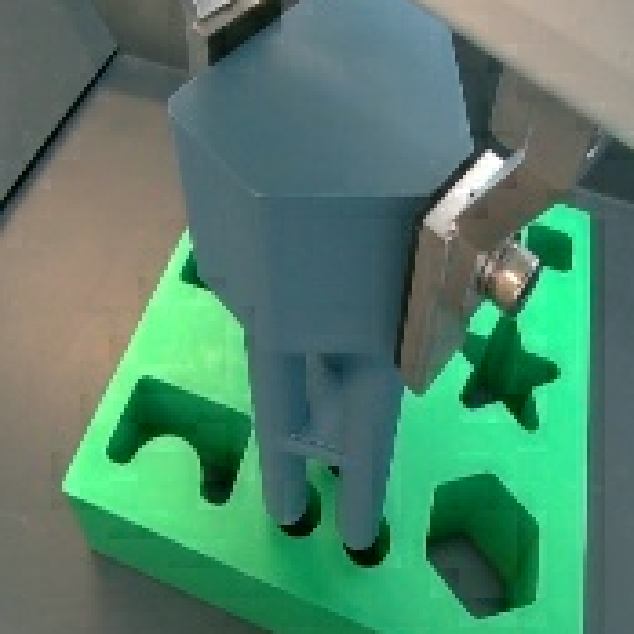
Which one is closer to the lens, the spot at (581, 9) or the spot at (89, 508), in this image? The spot at (581, 9).
Relative to the camera, is the spot at (541, 468) nearer than the spot at (253, 275)? No.
Work out how far the spot at (140, 406) is from the camera's viewpoint. (Unit: mm) Roughly is fine. Approximately 287 millimetres.
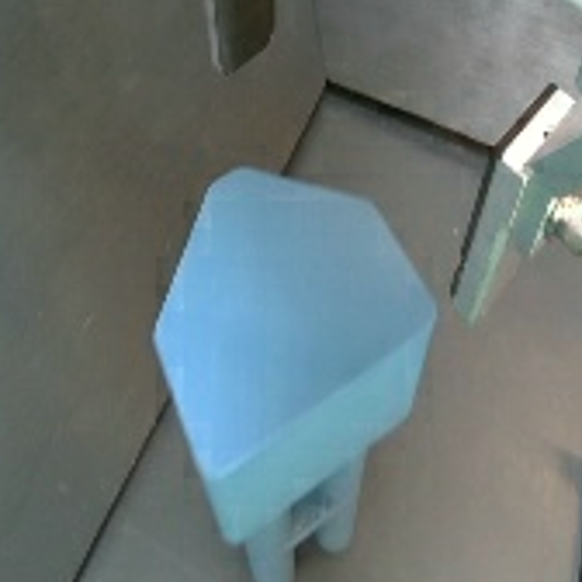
Which one is closer to the lens, the spot at (230, 476) or the spot at (199, 109), in this image? The spot at (230, 476).
Work out how far the spot at (206, 164) is from the camera's viewpoint. (Unit: mm) Roughly is fine. Approximately 307 millimetres.
